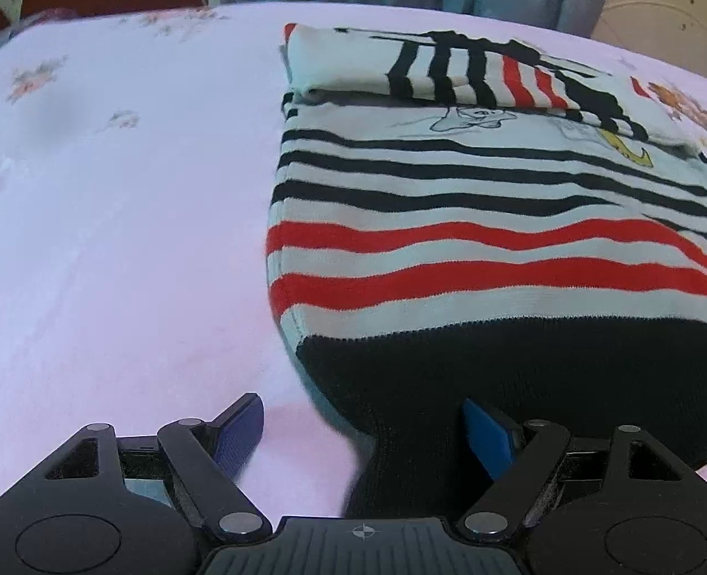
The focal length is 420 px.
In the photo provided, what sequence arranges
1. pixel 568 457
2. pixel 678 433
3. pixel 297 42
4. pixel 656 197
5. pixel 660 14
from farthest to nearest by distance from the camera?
1. pixel 660 14
2. pixel 297 42
3. pixel 656 197
4. pixel 678 433
5. pixel 568 457

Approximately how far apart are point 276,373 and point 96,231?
0.459ft

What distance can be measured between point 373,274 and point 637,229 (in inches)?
6.51

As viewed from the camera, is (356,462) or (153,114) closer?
(356,462)

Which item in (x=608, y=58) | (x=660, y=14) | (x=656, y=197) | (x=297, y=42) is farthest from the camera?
(x=660, y=14)

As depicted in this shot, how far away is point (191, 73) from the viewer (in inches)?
14.15

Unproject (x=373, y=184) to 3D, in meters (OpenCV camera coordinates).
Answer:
(0.011, -0.059, 0.237)

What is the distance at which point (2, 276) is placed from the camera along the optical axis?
17.7 cm

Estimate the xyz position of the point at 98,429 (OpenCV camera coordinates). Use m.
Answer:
(-0.065, 0.035, 0.087)

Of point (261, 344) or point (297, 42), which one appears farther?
point (297, 42)

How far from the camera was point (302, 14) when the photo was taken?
51.1cm

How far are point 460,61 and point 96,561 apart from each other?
0.42 m

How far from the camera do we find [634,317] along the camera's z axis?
0.17 m

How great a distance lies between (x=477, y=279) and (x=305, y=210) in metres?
0.09

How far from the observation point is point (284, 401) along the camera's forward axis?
0.15m

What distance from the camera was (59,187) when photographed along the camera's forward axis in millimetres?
231

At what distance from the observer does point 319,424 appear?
0.14 m

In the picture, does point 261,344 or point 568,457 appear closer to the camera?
point 568,457

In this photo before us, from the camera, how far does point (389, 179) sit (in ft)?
0.80

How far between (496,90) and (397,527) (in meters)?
0.35

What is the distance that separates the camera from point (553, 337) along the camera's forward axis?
16.3cm

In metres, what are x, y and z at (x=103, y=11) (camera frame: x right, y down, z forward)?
(-1.039, -1.152, 1.218)

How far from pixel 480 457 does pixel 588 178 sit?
0.23m
